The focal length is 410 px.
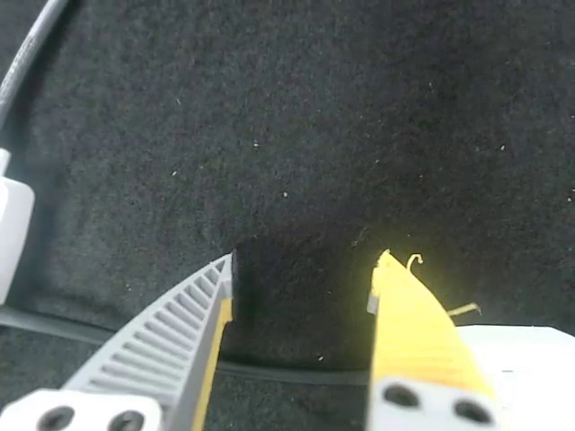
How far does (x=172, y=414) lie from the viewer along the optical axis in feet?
0.24

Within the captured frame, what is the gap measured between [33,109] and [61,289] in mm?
58

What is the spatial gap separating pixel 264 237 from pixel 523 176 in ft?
0.32

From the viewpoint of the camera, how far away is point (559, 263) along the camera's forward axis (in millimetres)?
153

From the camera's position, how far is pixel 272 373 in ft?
0.46

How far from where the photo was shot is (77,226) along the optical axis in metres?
0.13

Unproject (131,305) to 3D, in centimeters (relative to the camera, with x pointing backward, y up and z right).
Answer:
(-13.4, -3.1, -4.8)

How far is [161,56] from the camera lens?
5.34 inches

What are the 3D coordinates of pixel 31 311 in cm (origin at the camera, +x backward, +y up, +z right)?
(-13.0, -3.2, -7.8)

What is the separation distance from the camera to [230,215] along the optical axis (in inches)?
5.42

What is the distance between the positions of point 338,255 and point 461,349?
2.30 inches

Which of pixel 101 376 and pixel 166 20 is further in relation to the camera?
pixel 166 20

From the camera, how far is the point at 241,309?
0.14 m

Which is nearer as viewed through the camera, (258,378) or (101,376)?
(101,376)

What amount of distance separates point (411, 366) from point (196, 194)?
8.4 cm

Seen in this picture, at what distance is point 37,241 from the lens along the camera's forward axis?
13.0cm

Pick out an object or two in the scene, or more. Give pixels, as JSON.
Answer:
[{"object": "thin black cable", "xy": [296, 372]}]
